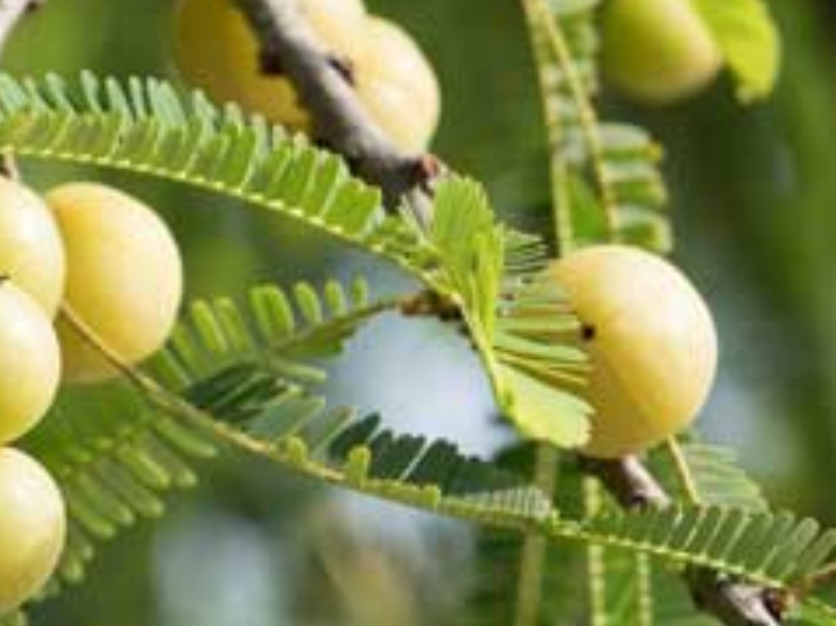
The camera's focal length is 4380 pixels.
Would you say the yellow-green fruit at <638, 344> sits under 72 cm away from the camera? Reply YES or NO.
YES
between the spot at pixel <64, 106> and the spot at pixel <208, 54> which is further from camera
The spot at pixel <208, 54>
Quick one: depth of the spot at pixel <575, 78>?
Approx. 70.6 cm
Depth of the spot at pixel <536, 578> from the viewer?
Approx. 70.4 cm
Please estimate how far the spot at pixel <64, 106> lies from the yellow-green fruit at <638, 344>.
Approx. 8.6 cm
